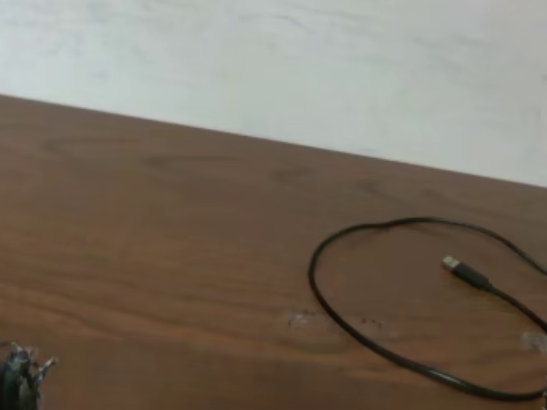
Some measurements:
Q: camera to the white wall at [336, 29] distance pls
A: 53.8 cm
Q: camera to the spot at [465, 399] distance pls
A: 31.5 cm
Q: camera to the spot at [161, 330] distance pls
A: 33.0 cm
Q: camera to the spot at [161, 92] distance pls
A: 58.4 cm
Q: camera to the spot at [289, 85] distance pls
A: 57.0 cm
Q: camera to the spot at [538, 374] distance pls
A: 34.3 cm
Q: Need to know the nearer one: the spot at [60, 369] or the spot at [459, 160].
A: the spot at [60, 369]
